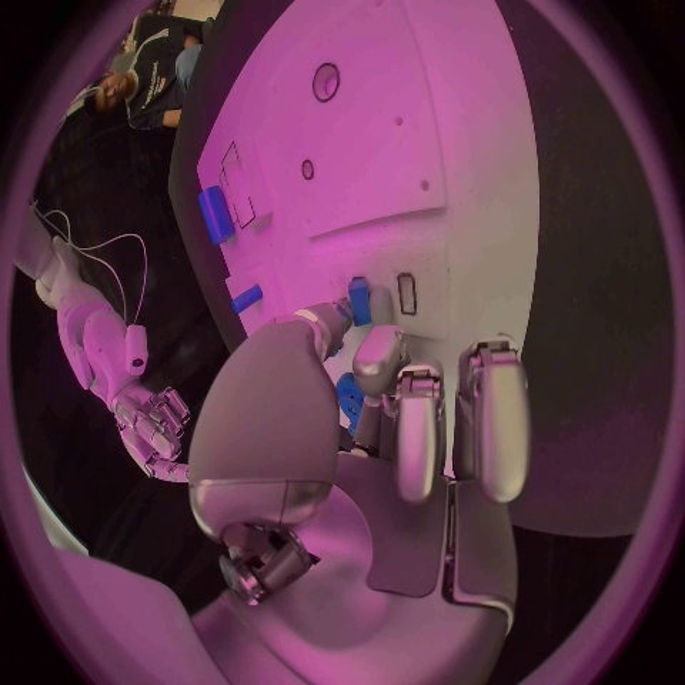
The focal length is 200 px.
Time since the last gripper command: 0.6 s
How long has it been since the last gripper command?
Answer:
It has been 0.6 seconds since the last gripper command.
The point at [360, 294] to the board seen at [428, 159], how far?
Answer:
The segment joining the point at [360, 294] and the board seen at [428, 159] has a length of 8.3 cm.
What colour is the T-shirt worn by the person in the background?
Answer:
The T-shirt is black.
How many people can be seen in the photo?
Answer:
One person
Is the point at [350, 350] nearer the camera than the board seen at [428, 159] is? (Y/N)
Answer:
N
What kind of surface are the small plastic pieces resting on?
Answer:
A pale tabletop with flat boards on it
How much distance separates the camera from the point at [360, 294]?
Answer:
Seen from the camera, the point at [360, 294] lies at a depth of 13.6 cm.
